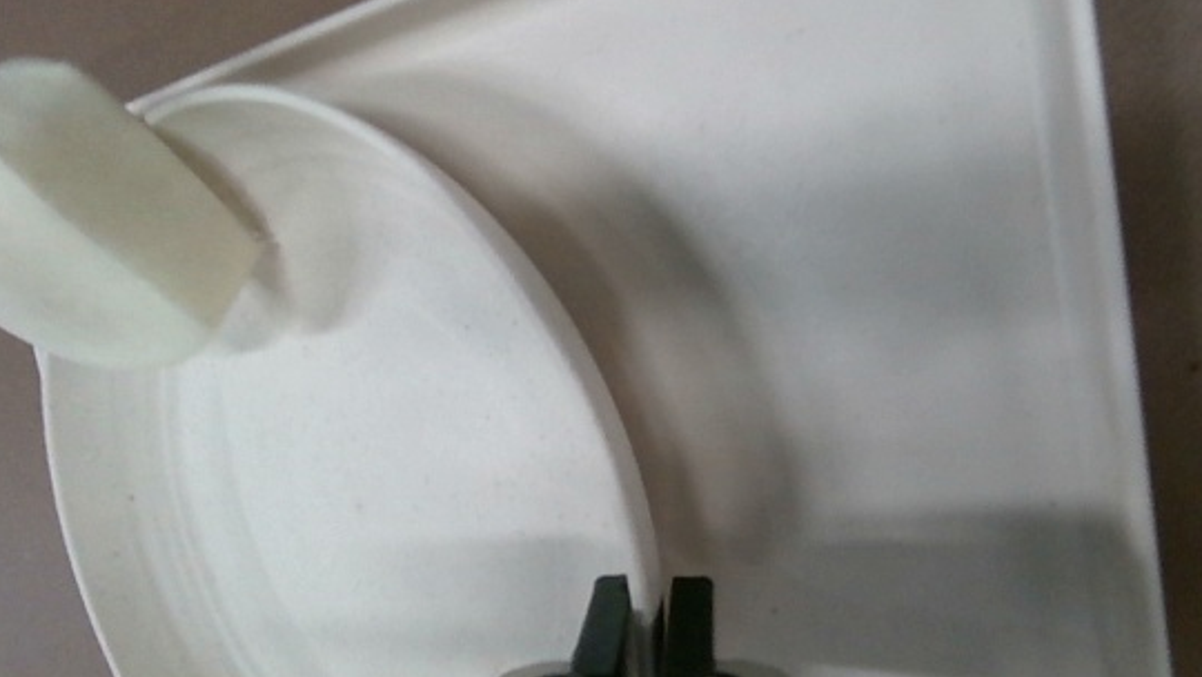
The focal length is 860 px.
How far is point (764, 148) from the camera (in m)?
0.147
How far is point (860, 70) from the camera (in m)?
0.137
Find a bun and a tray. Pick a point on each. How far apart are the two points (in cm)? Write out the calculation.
Bun: at (103, 221), depth ≈ 17.1 cm
Tray: at (880, 283), depth ≈ 14.1 cm
Gap in the image plane ≈ 15.0 cm
Depth gap = 17.1 - 14.1 = 3.0 cm
Distance = √(gap in the image plane² + depth gap²) = √(15.0² + 3.0²) = 15.3 cm
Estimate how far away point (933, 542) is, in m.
0.144
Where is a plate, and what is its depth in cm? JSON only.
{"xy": [348, 506], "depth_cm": 21.6}
